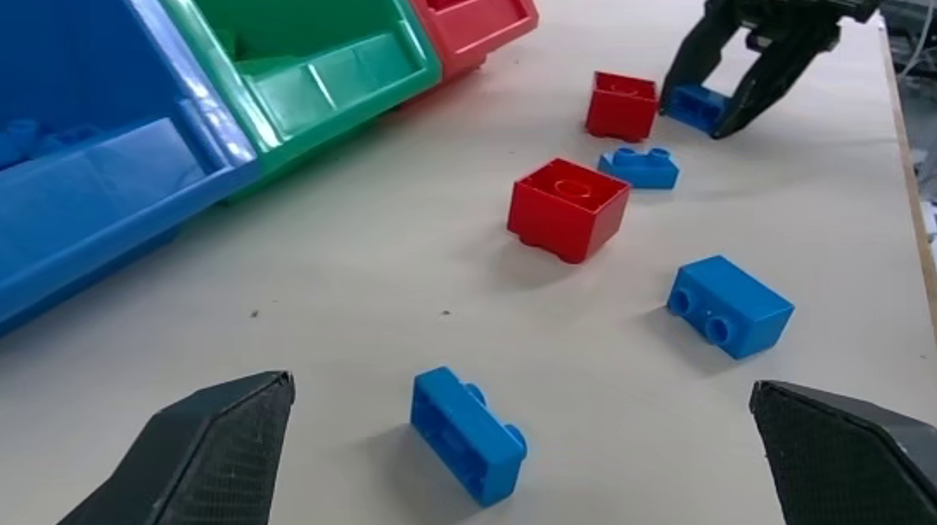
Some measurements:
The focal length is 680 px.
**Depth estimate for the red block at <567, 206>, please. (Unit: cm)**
Its depth is about 23.0 cm.

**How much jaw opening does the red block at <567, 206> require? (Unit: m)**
Probably around 0.041 m.

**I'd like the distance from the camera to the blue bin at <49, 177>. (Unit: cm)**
That's 16.0 cm.

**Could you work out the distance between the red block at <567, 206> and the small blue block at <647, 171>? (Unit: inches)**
Around 3.1 in, point to point.

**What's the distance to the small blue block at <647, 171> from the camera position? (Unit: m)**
The depth is 0.290 m.

